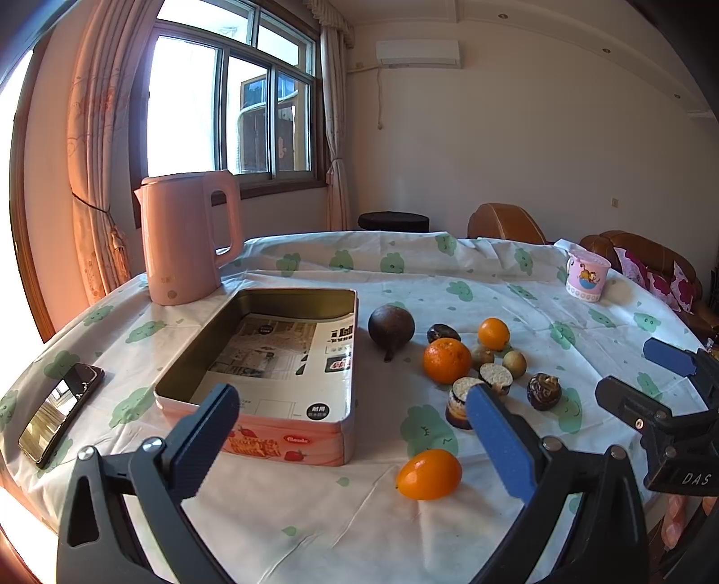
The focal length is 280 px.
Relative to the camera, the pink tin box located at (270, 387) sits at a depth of 9.4 inches.
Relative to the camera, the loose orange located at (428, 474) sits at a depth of 5.3 inches.
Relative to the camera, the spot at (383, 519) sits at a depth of 5.1 inches.
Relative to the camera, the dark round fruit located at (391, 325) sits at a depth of 10.7 inches.
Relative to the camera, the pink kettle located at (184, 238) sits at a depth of 14.6 inches.
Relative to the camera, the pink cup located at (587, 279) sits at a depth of 15.1 inches.
